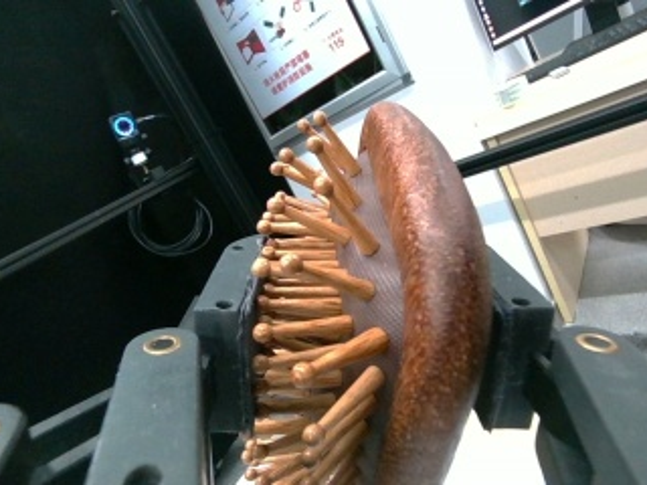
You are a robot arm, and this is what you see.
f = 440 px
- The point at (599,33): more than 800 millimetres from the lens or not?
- yep
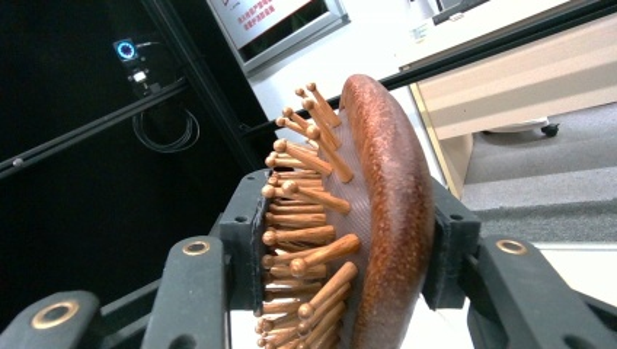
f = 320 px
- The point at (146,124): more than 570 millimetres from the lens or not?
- yep
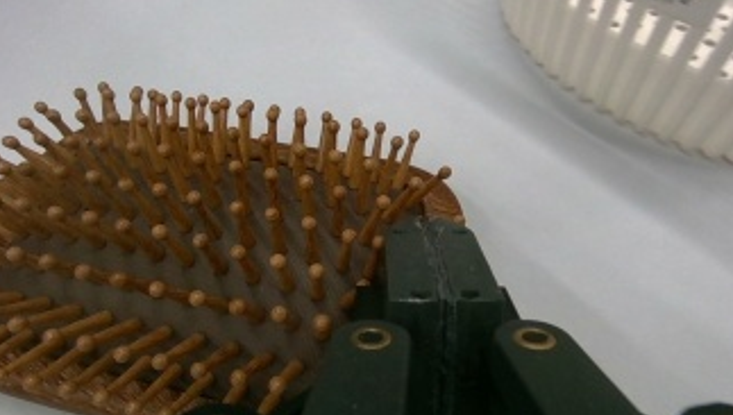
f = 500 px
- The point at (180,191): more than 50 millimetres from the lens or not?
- yep
